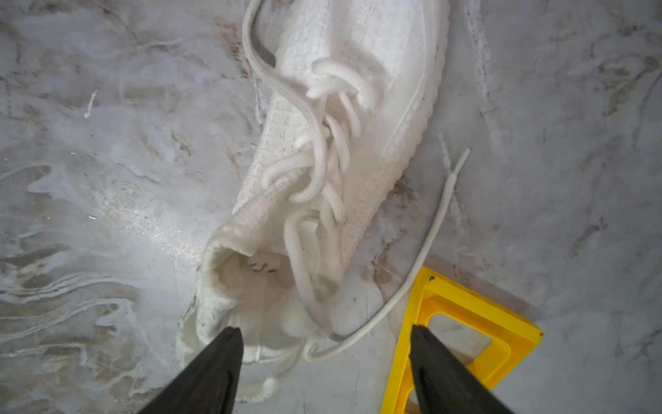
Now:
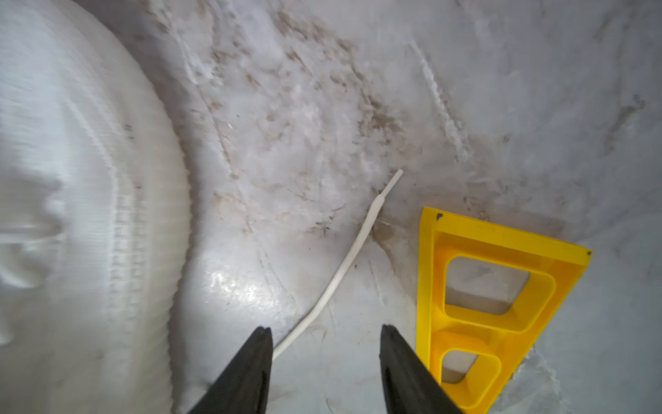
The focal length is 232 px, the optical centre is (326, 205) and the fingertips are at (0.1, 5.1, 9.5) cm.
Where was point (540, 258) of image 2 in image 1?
[502, 329]
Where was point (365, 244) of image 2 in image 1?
[366, 283]
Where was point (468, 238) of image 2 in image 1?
[451, 300]
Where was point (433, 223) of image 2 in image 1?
[425, 282]
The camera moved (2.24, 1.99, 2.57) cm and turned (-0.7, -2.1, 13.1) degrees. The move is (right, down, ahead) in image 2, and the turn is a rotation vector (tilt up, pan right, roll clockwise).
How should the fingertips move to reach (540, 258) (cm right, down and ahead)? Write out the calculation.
Same point in image 1: (502, 329)
Lens distortion: small, but non-square pixels can throw off triangulation
Depth ≈ 13.3 cm
Right of the camera = (x - centre x) × depth / focal length = (540 - 326) × 13.3 / 232 = 12.3 cm
Down from the camera = (y - centre y) × depth / focal length = (258 - 205) × 13.3 / 232 = 3.0 cm
From the fingertips = (right, down, depth) - fingertips = (12.3, 3.0, 13.3) - (0.1, 5.1, 9.5) = (12.2, -2.1, 3.8) cm
Would the fingertips close on that exact spot? no
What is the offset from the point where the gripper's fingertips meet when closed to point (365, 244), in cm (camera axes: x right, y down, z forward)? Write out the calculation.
Same point in image 1: (366, 283)
Lens distortion: small
Without the rotation = (366, 283) rotated by (0.7, 2.1, -13.1) degrees = (391, 268)
Parallax in x = 391 - 365 = 26 px
Pixels from centre = 391 - 326 = 65 px
Depth = (focal length × move right - pixels from centre × move ahead) / parallax = (232 × 2.24 - 65 × 2.57) / 26 = (519.68 - 167.05) / 26 = 352.63 / 26 = 13.6 cm
Right of the camera ≈ 2.3 cm
Down from the camera ≈ 2.1 cm
From the fingertips = (right, down, depth) - fingertips = (2.3, 2.1, 13.6) - (0.1, 5.1, 9.5) = (2.2, -3.0, 4.1) cm
Would the fingertips close on that exact spot? no
